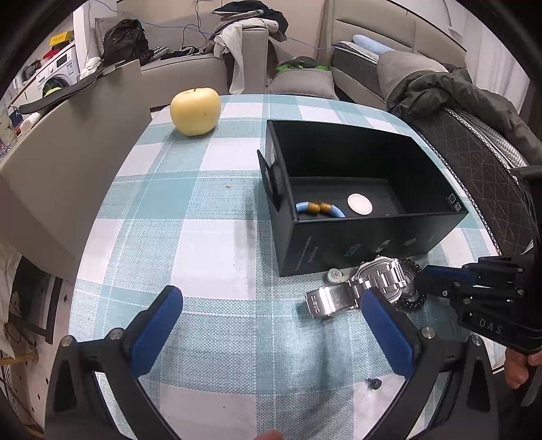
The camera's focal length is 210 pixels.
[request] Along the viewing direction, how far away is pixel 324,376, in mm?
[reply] Looks like 120 millimetres.
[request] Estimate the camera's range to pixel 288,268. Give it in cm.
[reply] Estimated at 15.1 centimetres.
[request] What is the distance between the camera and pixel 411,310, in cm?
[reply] The depth is 14.8 centimetres.
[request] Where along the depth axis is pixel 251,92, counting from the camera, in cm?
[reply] Its depth is about 108.0 centimetres.
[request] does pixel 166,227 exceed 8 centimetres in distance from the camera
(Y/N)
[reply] Y
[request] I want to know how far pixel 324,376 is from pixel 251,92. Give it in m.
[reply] About 1.369 metres apart.
